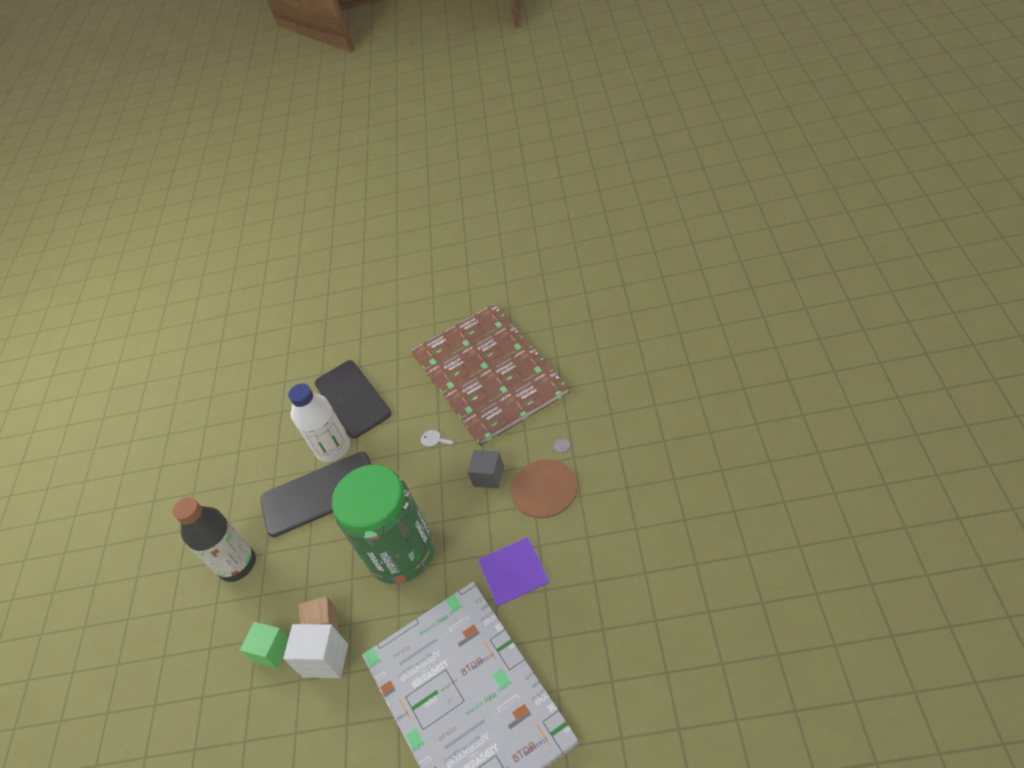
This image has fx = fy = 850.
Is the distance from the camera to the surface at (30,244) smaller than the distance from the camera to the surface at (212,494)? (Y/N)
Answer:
N.
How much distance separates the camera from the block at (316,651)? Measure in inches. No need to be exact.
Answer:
37in.
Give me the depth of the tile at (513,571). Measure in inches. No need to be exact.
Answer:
40in.
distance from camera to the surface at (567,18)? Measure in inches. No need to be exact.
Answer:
72in.
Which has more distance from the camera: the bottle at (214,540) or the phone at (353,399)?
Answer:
The phone.
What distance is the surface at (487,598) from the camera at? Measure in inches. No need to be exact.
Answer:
40in.
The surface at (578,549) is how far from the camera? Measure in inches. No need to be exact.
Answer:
40in.
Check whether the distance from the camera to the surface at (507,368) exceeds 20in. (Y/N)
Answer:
Y.
